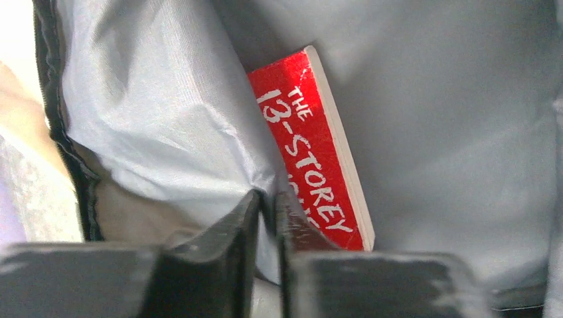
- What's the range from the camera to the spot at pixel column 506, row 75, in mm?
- 129 millimetres
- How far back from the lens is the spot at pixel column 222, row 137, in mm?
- 145 millimetres
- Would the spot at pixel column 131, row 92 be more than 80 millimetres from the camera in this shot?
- yep
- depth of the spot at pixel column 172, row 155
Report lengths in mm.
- 161 millimetres
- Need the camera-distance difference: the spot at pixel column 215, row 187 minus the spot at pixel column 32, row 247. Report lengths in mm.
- 125 millimetres
